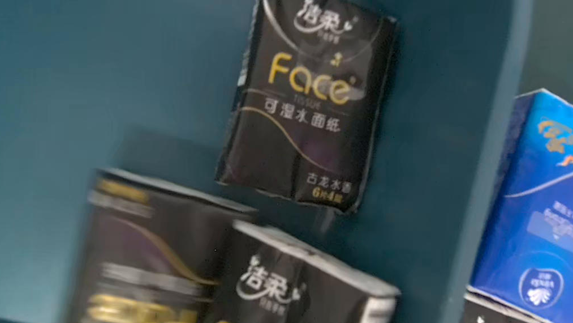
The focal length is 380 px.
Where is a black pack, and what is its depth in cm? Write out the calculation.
Location: (314, 68)
Edge pixels: (241, 77), (379, 109)
Span in the image = √((379 - 241)² + (109 - 77)²) = 142 px
Actual span ≈ 4.8 cm
Distance = focal length × actual span / span in the image = 380 × 4.8 / 142 = 12.8 cm
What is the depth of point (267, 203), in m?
0.14
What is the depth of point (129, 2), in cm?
13.0
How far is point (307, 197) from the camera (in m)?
0.13
